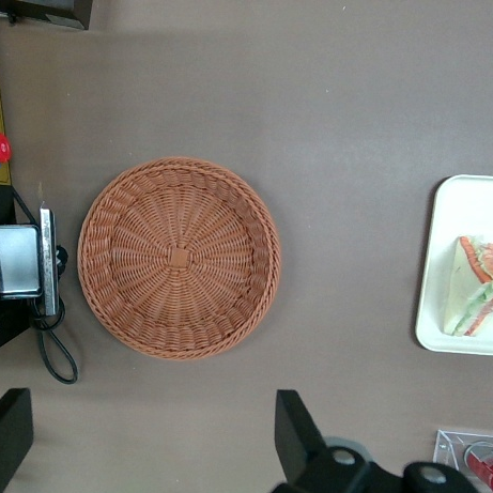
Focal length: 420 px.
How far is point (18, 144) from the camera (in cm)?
64.1
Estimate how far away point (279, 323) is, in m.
0.652
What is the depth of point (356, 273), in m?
0.631
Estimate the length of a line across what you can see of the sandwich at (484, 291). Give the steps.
Real span ≈ 12.6 cm
Opposite edges: (478, 330), (492, 243)
Span in the image = √((492 − 478)² + (330 − 243)²) = 88 px
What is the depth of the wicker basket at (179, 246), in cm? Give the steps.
Real span ≈ 29.0 cm
Opposite edges: (179, 157), (179, 358)
Span in the image = 358 − 157 = 201 px
Distance = focal length × real span / span in the image = 420 × 29.0 / 201 = 60.6 cm
